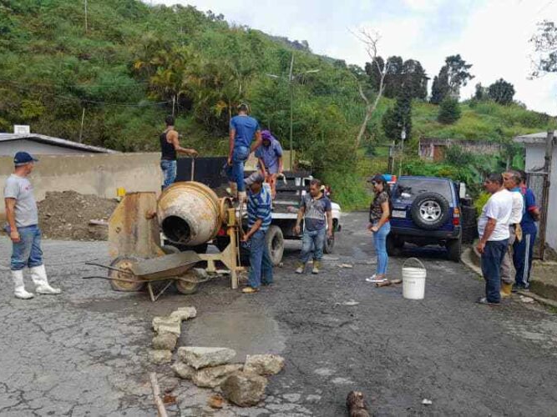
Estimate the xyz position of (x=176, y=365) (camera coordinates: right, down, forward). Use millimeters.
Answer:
(-939, 1451, 5075)

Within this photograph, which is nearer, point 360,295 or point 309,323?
point 309,323

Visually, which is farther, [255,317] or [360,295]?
[360,295]

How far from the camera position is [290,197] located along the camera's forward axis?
11501 millimetres

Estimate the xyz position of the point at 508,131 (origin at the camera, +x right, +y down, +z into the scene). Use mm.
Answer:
(21244, -7119, 50846)

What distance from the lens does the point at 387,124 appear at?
151 feet

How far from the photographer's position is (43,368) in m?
5.14

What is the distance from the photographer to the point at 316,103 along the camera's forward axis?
33351 mm

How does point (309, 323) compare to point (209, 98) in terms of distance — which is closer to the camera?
point (309, 323)

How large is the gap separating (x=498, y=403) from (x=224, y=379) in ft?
7.69

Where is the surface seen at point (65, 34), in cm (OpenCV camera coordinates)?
(-1777, -1453, 4592)

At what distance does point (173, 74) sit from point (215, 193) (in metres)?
27.3

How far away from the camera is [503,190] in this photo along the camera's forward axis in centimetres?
805

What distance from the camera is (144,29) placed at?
163 feet

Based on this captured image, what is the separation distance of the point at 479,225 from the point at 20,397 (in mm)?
6501

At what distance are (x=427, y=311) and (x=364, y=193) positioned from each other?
81.0 ft

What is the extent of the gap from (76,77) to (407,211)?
105 ft

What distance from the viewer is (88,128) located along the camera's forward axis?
34.6 meters

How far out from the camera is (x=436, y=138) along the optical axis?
4079 cm

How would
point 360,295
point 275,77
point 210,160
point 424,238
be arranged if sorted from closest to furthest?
point 360,295, point 210,160, point 424,238, point 275,77

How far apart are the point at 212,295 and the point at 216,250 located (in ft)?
13.0

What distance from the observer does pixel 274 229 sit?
10437mm

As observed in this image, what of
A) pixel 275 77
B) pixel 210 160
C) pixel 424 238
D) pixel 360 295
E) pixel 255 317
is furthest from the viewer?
pixel 275 77
